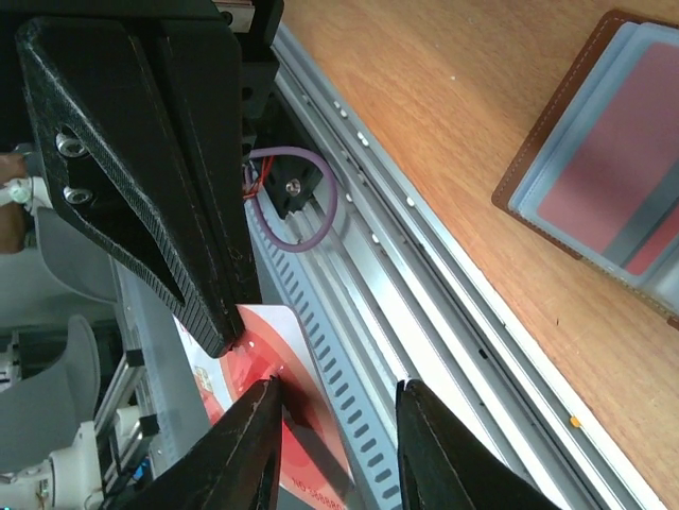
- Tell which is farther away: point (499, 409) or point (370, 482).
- Point (370, 482)
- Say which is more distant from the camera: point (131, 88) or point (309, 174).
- Point (309, 174)
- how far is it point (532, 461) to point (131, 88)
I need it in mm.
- About 242 millimetres
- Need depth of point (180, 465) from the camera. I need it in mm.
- About 57 millimetres
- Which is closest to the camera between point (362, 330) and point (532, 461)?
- Point (532, 461)
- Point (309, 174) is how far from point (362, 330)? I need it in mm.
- About 134 millimetres
